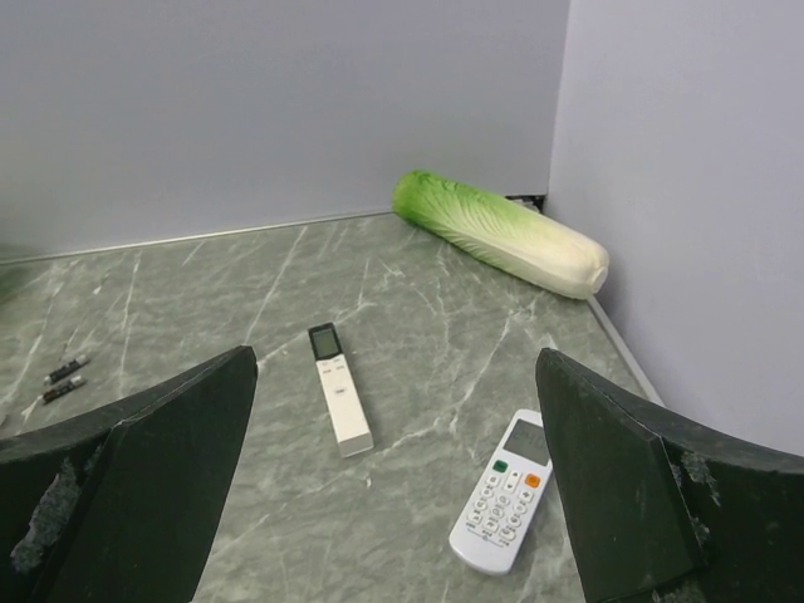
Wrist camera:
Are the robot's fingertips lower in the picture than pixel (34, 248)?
yes
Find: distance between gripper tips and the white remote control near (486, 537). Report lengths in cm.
25.6
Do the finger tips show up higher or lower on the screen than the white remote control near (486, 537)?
higher
